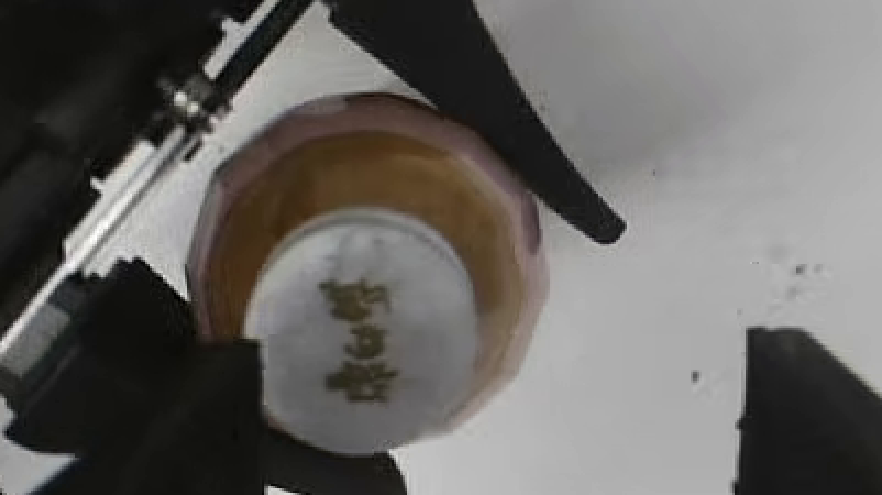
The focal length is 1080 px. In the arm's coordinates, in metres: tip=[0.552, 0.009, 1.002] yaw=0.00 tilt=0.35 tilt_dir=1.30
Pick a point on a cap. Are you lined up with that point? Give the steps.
Cap: at (366, 333)
Spot straight below the gripper: (475, 326)
Error right in the image ≈ -0.016 m
Error up in the image ≈ 0.008 m
Image right, in the arm's axes = (cos(yaw), sin(yaw)) = (cos(0.00), sin(0.00)) = (1.000, 0.000)
Image up, in the arm's axes = (-sin(yaw), cos(yaw)) = (0.000, 1.000)
Move = error right * image right + error up * image up = -0.016 * (1.000, 0.000) + 0.008 * (0.000, 1.000) = (-0.016, 0.008) m
Target = tip + move = (0.552, 0.009) + (-0.016, 0.008) = (0.536, 0.017) m
Length of the move = sqrt((-0.016)^2 + 0.008^2) = 0.018 m
Lined up (within 0.02 m)? 0.018 < 0.02, so yes
